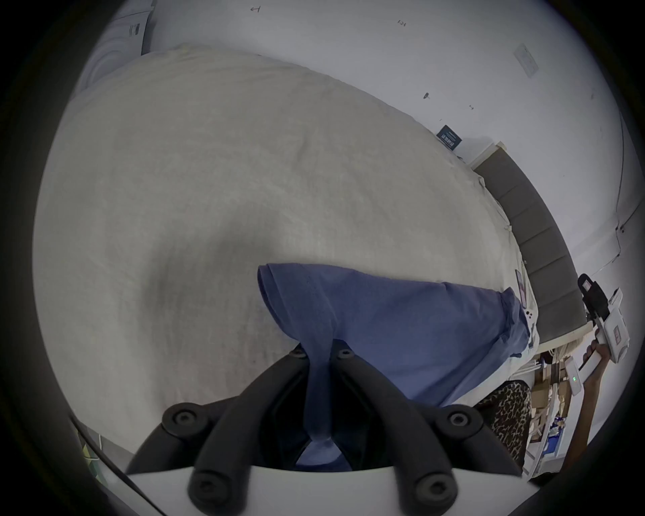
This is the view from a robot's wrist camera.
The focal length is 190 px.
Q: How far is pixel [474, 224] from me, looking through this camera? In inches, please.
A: 16.6 inches
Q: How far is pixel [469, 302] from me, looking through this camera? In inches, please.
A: 8.7 inches
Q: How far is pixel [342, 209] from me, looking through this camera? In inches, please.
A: 7.9 inches
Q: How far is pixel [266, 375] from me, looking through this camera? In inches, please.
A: 2.8 inches
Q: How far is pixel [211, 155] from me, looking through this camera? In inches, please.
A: 6.2 inches
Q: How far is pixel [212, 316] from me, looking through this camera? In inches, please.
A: 4.4 inches
